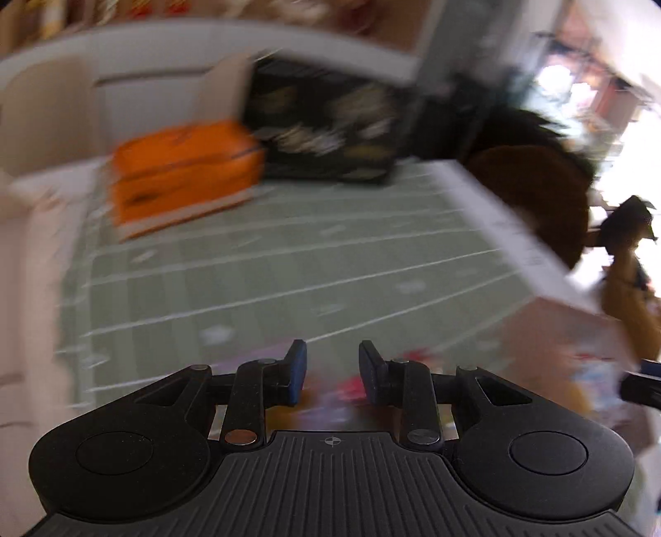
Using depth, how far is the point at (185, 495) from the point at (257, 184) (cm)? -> That's roughly 37.4 cm.
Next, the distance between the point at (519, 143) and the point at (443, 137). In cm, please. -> Roughly 58.7 cm.
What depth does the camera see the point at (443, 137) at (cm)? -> About 206.9 cm.
